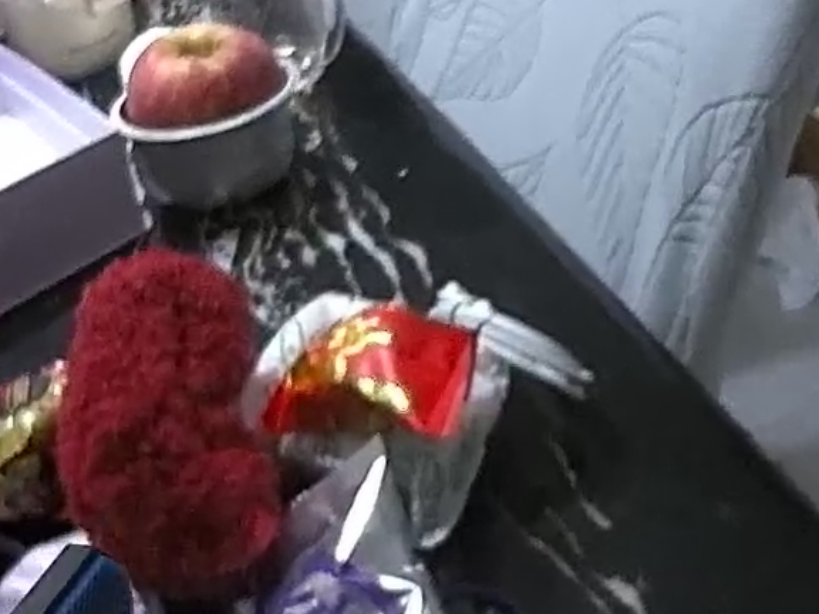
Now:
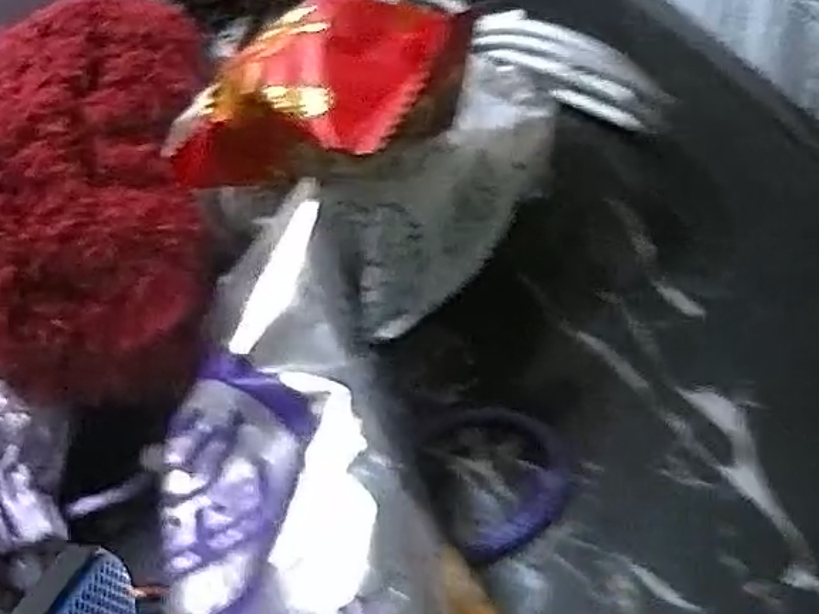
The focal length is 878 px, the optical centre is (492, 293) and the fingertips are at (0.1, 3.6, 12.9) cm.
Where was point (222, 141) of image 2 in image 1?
[297, 404]
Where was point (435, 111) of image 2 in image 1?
[462, 398]
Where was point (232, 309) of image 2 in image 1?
[313, 526]
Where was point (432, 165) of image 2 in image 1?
[449, 428]
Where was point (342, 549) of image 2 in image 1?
out of view
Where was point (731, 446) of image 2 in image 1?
out of view
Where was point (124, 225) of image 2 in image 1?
[242, 485]
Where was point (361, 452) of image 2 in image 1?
out of view
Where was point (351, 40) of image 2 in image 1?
[410, 348]
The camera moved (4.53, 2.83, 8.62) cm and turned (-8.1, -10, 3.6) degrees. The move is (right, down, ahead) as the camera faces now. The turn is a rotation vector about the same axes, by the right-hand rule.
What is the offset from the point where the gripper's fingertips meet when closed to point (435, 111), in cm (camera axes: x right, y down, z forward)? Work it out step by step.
Same point in image 1: (462, 398)
Lens distortion: small
With the camera's turn undone = (462, 398) rotated by (8.1, 10, -3.6) degrees = (619, 270)
Parallax in x = 619 - 435 = 184 px
Pixels from centre = 619 - 492 = 127 px
Depth = (focal length × move right - pixels from centre × move ahead) / parallax = (878 × 4.53 - 127 × 8.62) / 184 = (3977.34 - 1094.74) / 184 = 2882.6 / 184 = 15.7 cm
Right of the camera = (x - centre x) × depth / focal length = (435 - 492) × 15.7 / 878 = -1.0 cm
Down from the camera = (y - centre y) × depth / focal length = (111 - 293) × 15.7 / 878 = -3.3 cm
From the fingertips = (right, down, depth) - fingertips = (-1.0, -3.3, 15.7) - (0.1, 3.6, 12.9) = (-1.1, -6.9, 2.8) cm
Would closing now pinch that exact spot? no
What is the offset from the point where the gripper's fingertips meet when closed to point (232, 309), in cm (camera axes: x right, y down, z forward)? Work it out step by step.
Same point in image 1: (313, 526)
Lens distortion: small
With the camera's turn undone = (313, 526) rotated by (8.1, 10, -3.6) degrees = (482, 399)
Parallax in x = 482 - 232 = 250 px
Pixels from centre = 482 - 492 = -10 px
Depth = (focal length × move right - pixels from centre × move ahead) / parallax = (878 × 4.53 - (-10) × 8.62) / 250 = (3977.34 - (-86.2)) / 250 = 4063.54 / 250 = 16.3 cm
Right of the camera ≈ -5.0 cm
Down from the camera ≈ 0.3 cm
From the fingertips = (right, down, depth) - fingertips = (-5.0, 0.3, 16.3) - (0.1, 3.6, 12.9) = (-5.1, -3.3, 3.4) cm
Would closing now pinch that exact spot? no
